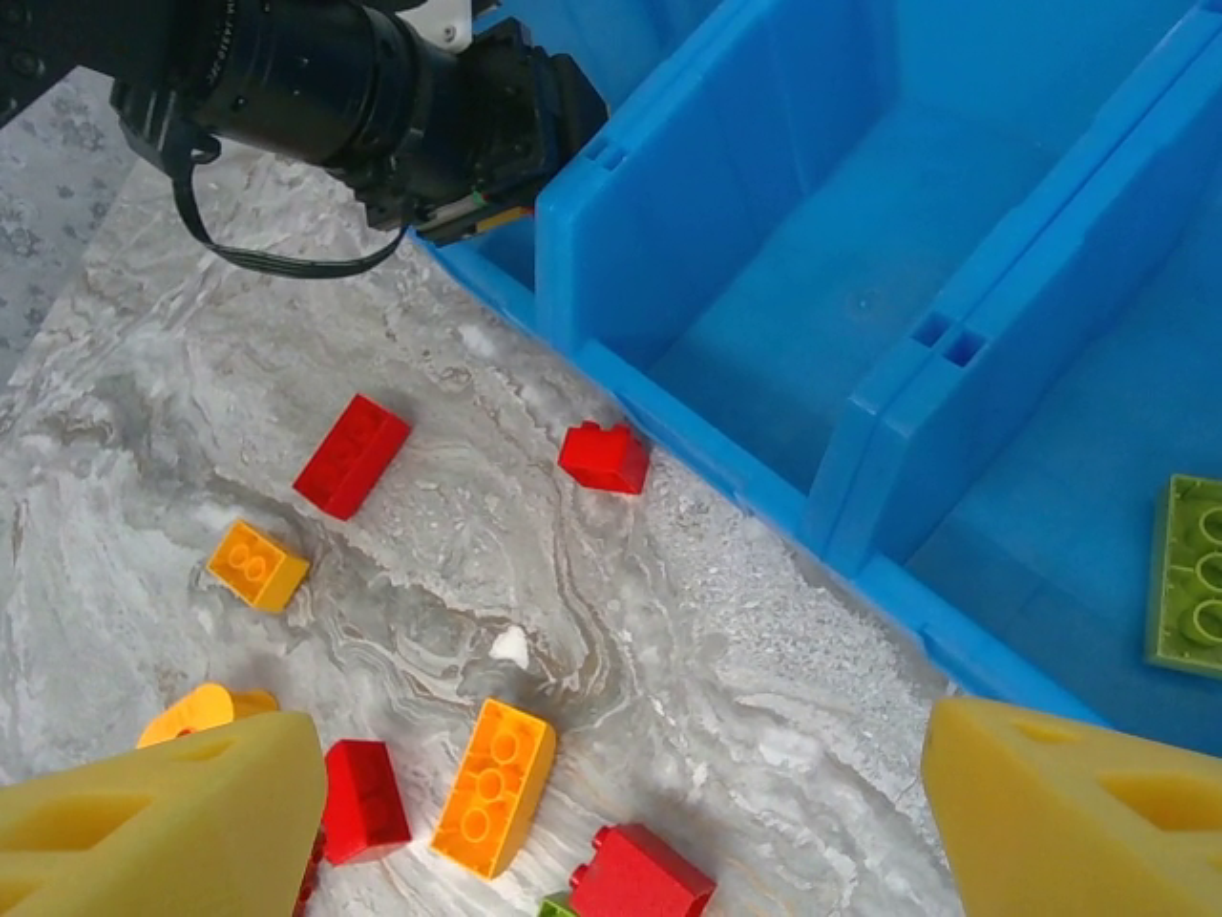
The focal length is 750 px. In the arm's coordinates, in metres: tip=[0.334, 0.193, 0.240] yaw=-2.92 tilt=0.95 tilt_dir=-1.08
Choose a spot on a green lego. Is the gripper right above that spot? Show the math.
Green lego: at (1186, 583)
Spot straight below the gripper: (830, 795)
Error right in the image ≈ 0.131 m
Error up in the image ≈ 0.063 m
Image right, in the arm's axes = (cos(yaw), sin(yaw)) = (cos(-2.92), sin(-2.92)) = (-0.976, -0.220)
Image up, in the arm's axes = (-sin(yaw), cos(yaw)) = (0.220, -0.976)
Move = error right * image right + error up * image up = 0.131 * (-0.976, -0.220) + 0.063 * (0.220, -0.976) = (-0.114, -0.090) m
Target = tip + move = (0.334, 0.193) + (-0.114, -0.090) = (0.220, 0.103) m
Length of the move = sqrt((-0.114)^2 + (-0.090)^2) = 0.145 m
Lined up (within 0.02 m)? 0.145 >= 0.02, so no
